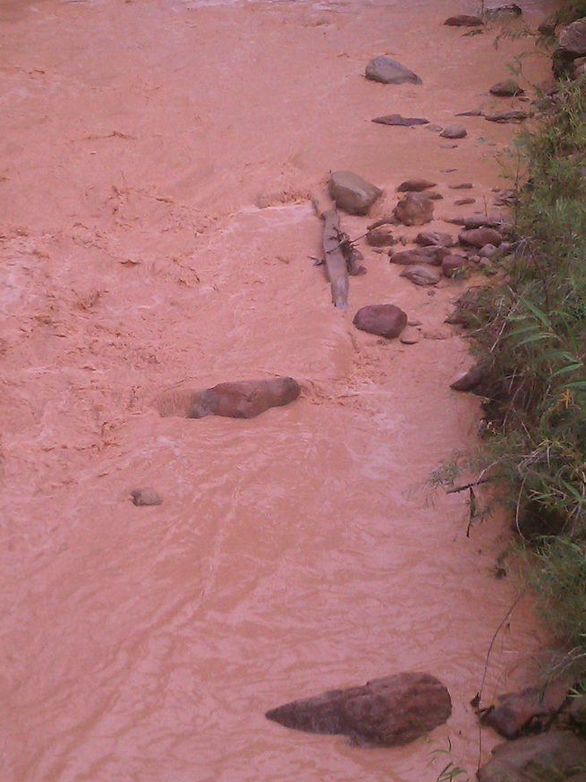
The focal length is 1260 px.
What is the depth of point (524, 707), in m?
3.672
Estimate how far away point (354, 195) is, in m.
6.727
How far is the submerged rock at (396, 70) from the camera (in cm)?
836.7
